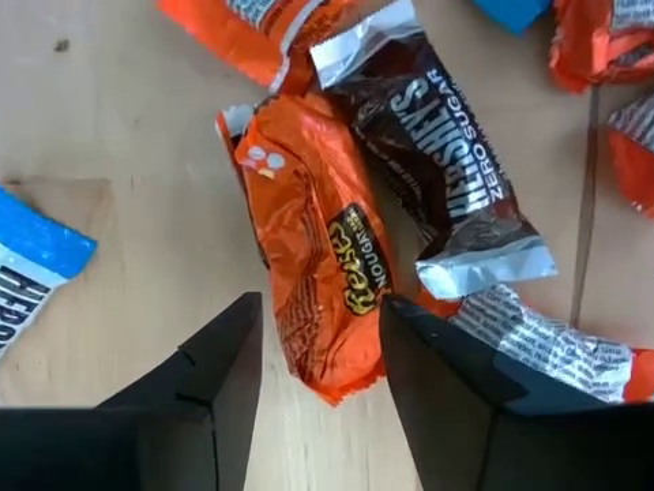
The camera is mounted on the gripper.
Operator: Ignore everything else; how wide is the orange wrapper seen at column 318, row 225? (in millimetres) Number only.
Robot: 32
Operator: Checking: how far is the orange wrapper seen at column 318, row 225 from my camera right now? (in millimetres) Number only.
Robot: 111
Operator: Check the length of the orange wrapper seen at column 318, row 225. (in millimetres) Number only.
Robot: 81
